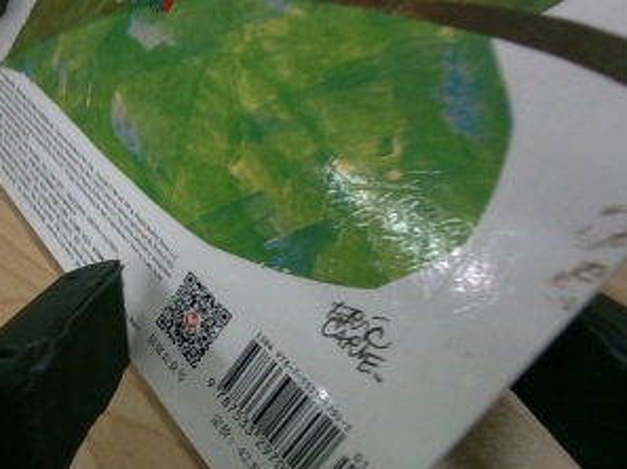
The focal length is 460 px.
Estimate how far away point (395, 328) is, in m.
0.070
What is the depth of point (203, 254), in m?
0.090
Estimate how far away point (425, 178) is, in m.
0.074
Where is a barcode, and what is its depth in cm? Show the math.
Location: (305, 438)
Edges: (236, 363), (322, 461)
Size in pixels = sqrt((322 - 236)^2 + (461 - 363)^2) = 130 px
Physical size ≈ 2.2 cm
Distance from the camera = focal length * physical size / size in pixels = 460 * 2.2 / 130 = 7.8 cm
